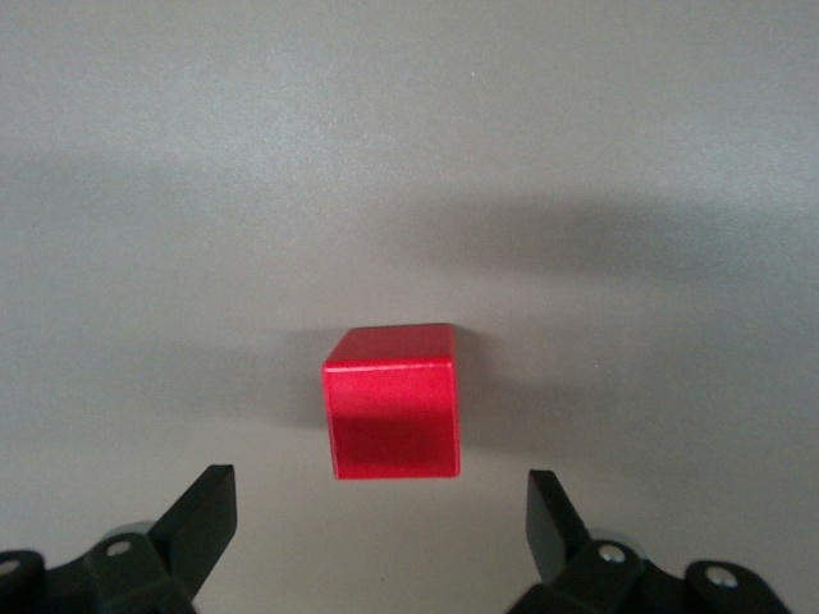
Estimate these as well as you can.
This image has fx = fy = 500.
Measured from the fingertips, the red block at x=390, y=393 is 4.0 centimeters away.
